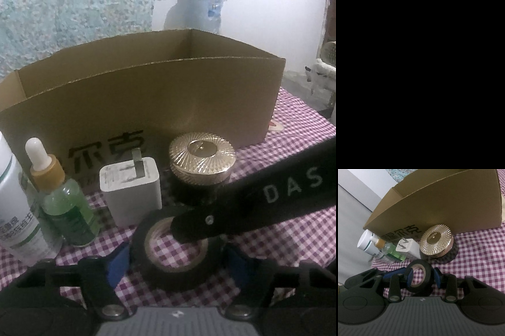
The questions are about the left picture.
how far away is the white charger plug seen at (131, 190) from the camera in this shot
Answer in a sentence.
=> Relative to the camera, the white charger plug seen at (131, 190) sits at a depth of 15.4 centimetres.
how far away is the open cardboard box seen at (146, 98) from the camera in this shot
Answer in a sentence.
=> Relative to the camera, the open cardboard box seen at (146, 98) sits at a depth of 16.0 centimetres.
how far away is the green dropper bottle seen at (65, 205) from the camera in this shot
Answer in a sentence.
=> Relative to the camera, the green dropper bottle seen at (65, 205) sits at a depth of 13.4 centimetres.
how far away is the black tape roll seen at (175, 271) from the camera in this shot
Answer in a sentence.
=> Relative to the camera, the black tape roll seen at (175, 271) sits at a depth of 14.1 centimetres.
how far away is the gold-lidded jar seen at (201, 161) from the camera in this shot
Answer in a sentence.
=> Relative to the camera, the gold-lidded jar seen at (201, 161) sits at a depth of 17.2 centimetres.
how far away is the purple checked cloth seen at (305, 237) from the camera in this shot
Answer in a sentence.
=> Relative to the camera, the purple checked cloth seen at (305, 237) sits at a depth of 17.3 centimetres.
